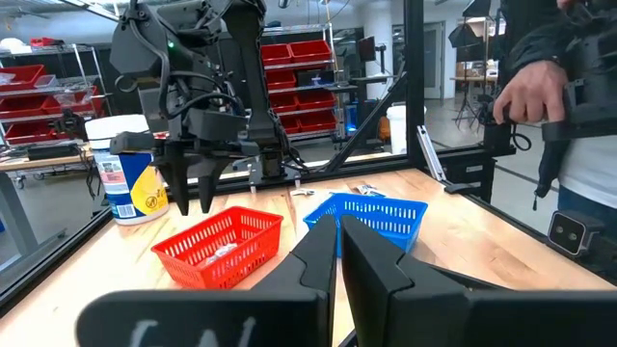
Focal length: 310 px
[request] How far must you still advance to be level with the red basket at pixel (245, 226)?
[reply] 35.2 centimeters
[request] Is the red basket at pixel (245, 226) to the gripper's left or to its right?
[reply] left
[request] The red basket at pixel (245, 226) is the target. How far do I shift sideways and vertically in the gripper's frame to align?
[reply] left 11.9 centimeters / down 19.5 centimeters
